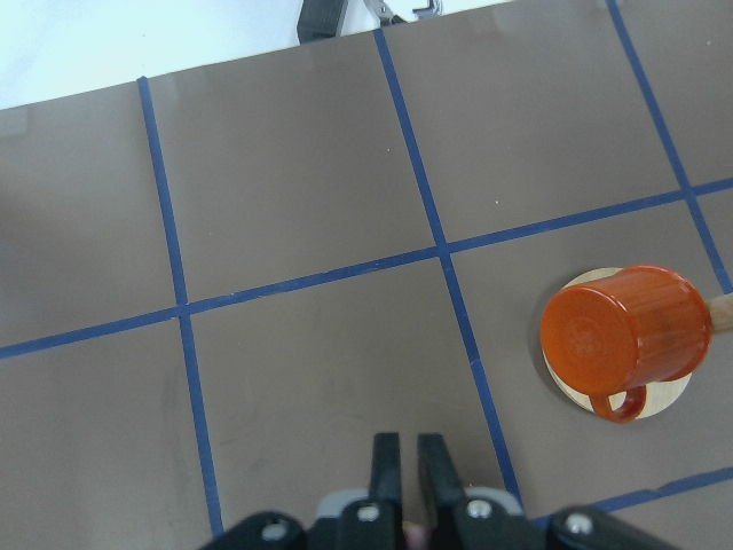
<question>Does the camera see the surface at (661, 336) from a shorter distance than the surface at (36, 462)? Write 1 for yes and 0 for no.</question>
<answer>1</answer>
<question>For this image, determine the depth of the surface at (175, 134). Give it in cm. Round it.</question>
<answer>about 51 cm</answer>
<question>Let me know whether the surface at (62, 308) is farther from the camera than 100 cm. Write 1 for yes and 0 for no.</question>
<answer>0</answer>
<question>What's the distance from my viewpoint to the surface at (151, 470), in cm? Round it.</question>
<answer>about 44 cm</answer>
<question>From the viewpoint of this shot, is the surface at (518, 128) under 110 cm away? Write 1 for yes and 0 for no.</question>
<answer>1</answer>
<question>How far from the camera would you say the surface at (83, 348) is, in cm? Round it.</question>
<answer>about 46 cm</answer>
